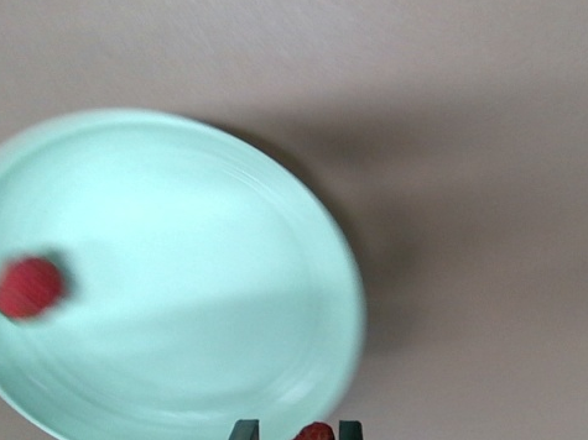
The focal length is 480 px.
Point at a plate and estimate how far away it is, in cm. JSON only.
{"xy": [212, 312], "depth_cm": 25.7}
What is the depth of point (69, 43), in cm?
20.8
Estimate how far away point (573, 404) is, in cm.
29.3
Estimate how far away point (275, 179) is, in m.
0.216
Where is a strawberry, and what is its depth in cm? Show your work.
Location: (30, 283)
Endpoints: (2, 312), (51, 263)
Span in pixels = sqrt((51 - 2)**2 + (312 - 263)**2) = 69 px
Physical span ~ 3.2 cm
Depth = focal length * physical span / span in pixels = 480 * 3.2 / 69 = 22.3 cm
